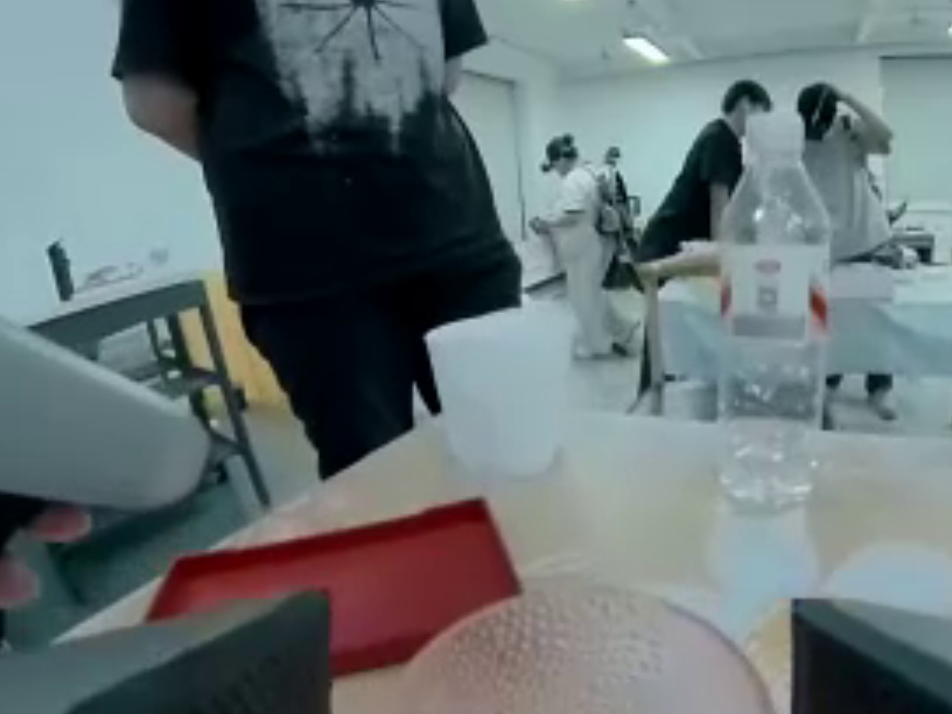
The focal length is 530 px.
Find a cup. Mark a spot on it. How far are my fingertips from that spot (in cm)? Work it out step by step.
Where the fingertips would meet: at (521, 580), depth ~ 10.7 cm
Cup: at (502, 365), depth ~ 36.2 cm
Ahead = object depth - fingertip depth = 36.2 - 10.7 = 25.5 cm
Right of the fingertips ~ -2.9 cm
Down from the fingertips ~ -3.0 cm
Distance = sqrt(ahead**2 + right**2 + down**2) = sqrt(25.5**2 + (-2.9)**2 + (-3.0)**2) = 25.8 cm
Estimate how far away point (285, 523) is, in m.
0.328
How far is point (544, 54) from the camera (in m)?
4.815
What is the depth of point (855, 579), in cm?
22.4
